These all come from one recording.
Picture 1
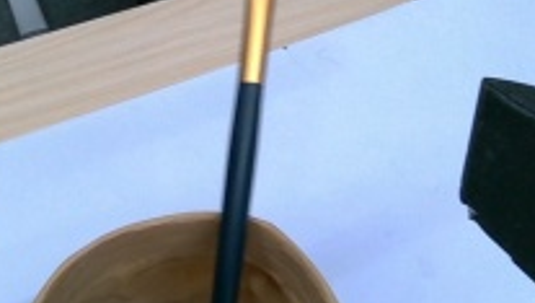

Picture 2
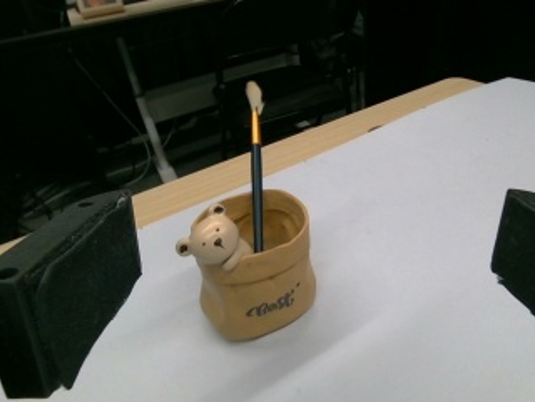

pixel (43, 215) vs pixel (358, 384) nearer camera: Pixel (358, 384)
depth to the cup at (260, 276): 22 centimetres
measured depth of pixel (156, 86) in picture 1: 31 centimetres
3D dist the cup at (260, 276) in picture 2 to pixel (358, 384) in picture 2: 9 centimetres
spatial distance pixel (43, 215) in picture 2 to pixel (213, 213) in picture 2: 169 centimetres
